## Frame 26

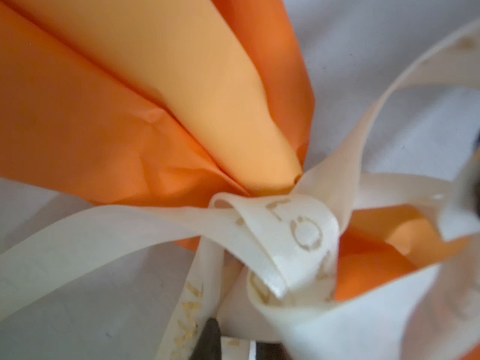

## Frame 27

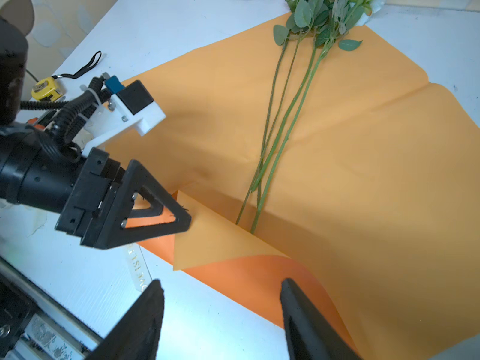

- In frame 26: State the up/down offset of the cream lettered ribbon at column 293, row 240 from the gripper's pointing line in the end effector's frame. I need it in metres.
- 0.042 m up
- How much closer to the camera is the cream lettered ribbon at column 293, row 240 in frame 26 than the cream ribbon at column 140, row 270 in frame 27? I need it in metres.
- 0.211 m
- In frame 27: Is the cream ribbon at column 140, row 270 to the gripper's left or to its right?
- left
